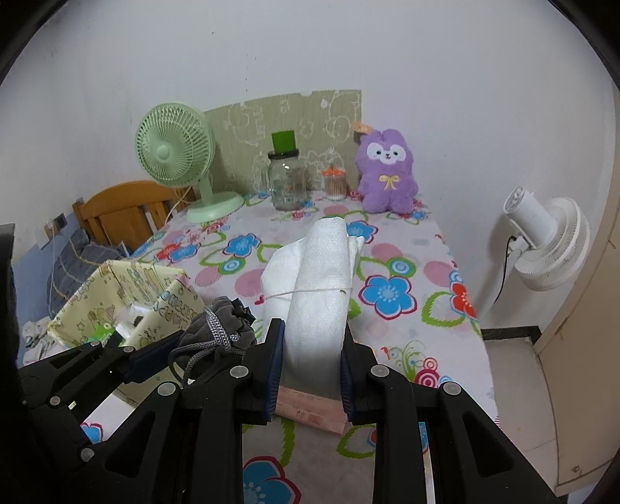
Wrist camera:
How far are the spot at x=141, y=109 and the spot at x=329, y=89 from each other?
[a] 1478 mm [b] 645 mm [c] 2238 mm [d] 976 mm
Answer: [b]
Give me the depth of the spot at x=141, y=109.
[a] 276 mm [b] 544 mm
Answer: [b]
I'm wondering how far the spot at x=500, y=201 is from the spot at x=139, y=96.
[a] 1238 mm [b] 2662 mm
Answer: [a]
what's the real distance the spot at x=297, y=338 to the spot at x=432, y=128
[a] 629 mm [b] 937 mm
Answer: [a]
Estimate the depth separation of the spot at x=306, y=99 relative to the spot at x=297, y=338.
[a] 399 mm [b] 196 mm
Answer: [a]
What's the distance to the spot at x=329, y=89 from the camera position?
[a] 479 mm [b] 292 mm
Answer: [a]
